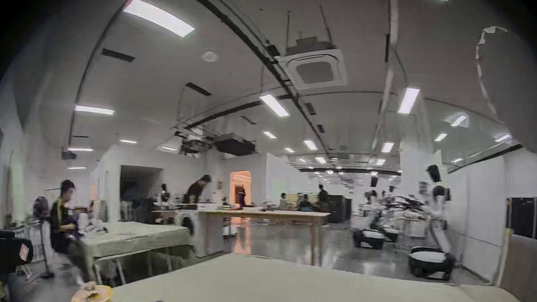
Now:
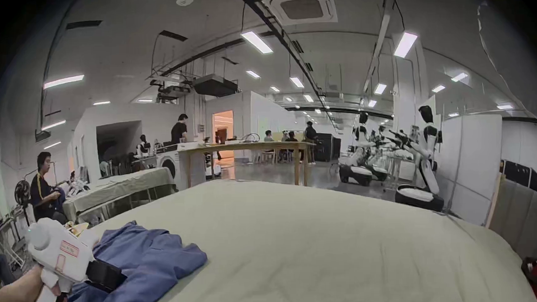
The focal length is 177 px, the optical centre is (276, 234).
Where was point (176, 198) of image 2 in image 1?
[195, 273]
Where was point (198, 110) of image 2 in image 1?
[218, 167]
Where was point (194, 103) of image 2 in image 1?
[214, 159]
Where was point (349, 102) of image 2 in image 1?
[359, 162]
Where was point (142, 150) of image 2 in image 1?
[162, 199]
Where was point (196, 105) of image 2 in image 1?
[216, 161]
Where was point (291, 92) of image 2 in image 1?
[304, 153]
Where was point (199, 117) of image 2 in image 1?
[219, 174]
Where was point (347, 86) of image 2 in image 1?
[356, 146]
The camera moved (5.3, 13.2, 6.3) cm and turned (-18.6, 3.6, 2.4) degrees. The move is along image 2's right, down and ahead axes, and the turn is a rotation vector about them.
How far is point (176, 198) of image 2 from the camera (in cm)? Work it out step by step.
In image 1: (195, 273)
Lens distortion: too large to triangulate
Depth by eye ≈ 86.7 cm
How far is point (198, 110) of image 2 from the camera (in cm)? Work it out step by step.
In image 1: (218, 167)
Lens distortion: too large to triangulate
Depth by eye ≈ 599.6 cm
